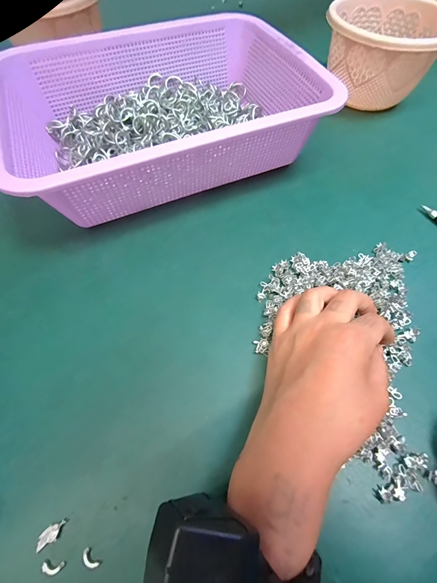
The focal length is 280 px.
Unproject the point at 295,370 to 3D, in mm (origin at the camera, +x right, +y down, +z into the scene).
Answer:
(44, 45, 160)

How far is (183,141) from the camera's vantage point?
200mm

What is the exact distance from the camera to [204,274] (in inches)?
9.63

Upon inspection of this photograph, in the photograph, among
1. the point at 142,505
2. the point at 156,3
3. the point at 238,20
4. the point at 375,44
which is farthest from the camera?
the point at 156,3

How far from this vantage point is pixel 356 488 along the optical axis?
0.178m

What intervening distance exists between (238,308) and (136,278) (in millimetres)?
94

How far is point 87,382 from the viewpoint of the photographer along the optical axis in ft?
0.667

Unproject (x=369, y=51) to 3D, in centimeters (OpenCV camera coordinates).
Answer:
(16.6, -26.5, 28.5)

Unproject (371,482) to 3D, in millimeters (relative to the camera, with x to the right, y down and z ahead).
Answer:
(96, 120, 177)

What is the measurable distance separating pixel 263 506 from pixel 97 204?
238 millimetres

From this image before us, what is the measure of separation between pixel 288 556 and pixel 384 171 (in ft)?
1.133

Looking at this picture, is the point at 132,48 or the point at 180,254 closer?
the point at 180,254

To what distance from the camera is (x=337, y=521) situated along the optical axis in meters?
0.171

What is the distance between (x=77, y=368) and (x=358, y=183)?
325 mm

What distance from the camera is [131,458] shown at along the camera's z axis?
0.603 ft

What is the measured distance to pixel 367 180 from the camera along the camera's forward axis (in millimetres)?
296

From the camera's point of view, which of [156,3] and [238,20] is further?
[156,3]

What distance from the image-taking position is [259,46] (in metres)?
0.305

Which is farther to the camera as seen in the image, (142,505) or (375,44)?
(375,44)

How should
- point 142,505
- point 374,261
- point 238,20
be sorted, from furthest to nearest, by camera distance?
1. point 238,20
2. point 374,261
3. point 142,505

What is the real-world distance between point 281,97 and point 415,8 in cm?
21.7

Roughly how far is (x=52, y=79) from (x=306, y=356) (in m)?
0.382

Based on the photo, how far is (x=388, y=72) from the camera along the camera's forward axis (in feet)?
0.968
